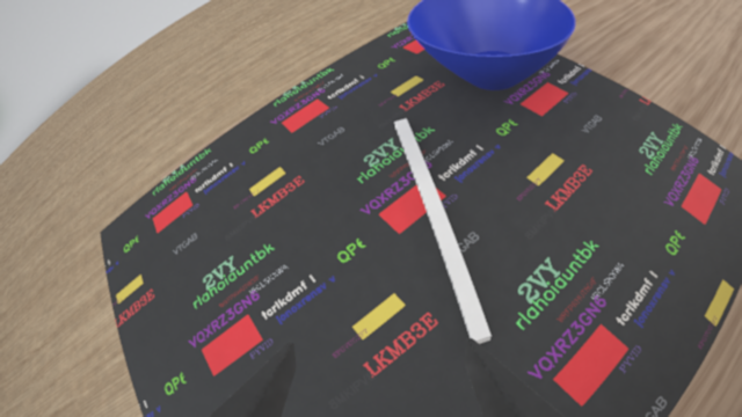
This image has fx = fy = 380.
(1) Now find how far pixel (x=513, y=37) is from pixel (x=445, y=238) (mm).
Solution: 234 mm.
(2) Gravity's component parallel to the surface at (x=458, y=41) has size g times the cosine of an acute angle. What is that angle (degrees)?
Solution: 40°.
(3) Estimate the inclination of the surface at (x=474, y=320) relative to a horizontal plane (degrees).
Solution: 1°.
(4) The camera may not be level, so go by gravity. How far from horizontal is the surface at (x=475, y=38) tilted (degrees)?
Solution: 49°.
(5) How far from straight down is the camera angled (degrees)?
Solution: 39°.
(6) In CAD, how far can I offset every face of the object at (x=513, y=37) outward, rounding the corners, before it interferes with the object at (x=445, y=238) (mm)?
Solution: 56 mm.
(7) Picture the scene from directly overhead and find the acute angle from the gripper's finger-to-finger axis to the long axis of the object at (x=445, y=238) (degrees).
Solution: 80°.
